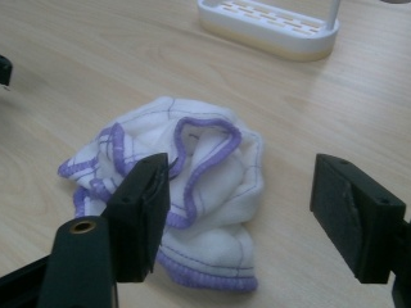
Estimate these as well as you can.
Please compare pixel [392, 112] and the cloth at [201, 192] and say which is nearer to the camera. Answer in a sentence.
Comparing pixel [392, 112] and the cloth at [201, 192], the smaller distance from the camera belongs to the cloth at [201, 192].
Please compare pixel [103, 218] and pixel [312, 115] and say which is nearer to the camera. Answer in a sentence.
Comparing pixel [103, 218] and pixel [312, 115], the smaller distance from the camera belongs to pixel [103, 218].
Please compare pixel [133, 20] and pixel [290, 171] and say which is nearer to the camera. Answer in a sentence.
Comparing pixel [133, 20] and pixel [290, 171], the smaller distance from the camera belongs to pixel [290, 171].
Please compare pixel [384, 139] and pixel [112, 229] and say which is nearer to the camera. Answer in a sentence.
Comparing pixel [384, 139] and pixel [112, 229], the smaller distance from the camera belongs to pixel [112, 229].
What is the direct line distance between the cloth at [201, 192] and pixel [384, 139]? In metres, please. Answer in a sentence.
In the real scene, the cloth at [201, 192] and pixel [384, 139] are separated by 0.156 m, point to point.
